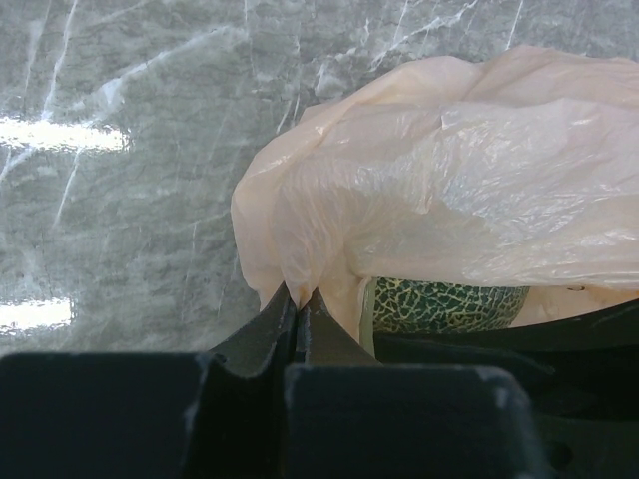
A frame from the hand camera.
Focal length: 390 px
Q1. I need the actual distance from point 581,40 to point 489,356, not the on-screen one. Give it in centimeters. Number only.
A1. 38.7

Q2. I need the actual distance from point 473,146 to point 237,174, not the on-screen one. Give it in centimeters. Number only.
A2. 16.7

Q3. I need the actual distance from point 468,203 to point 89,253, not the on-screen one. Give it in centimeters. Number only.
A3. 20.6

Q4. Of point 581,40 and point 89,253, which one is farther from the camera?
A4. point 581,40

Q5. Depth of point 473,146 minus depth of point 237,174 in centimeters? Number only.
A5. -13.3

